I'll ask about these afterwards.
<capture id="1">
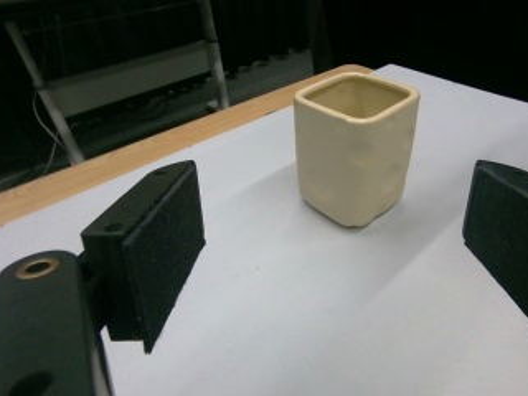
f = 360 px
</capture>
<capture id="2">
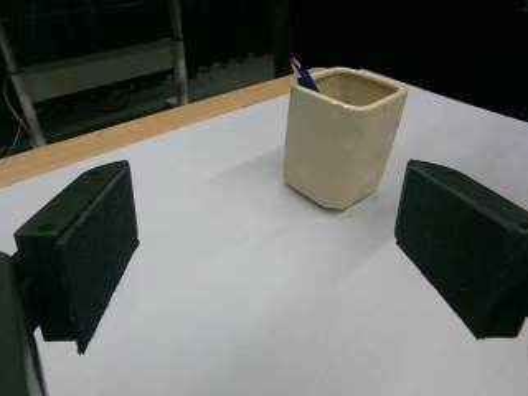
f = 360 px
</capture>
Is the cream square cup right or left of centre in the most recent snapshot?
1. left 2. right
2
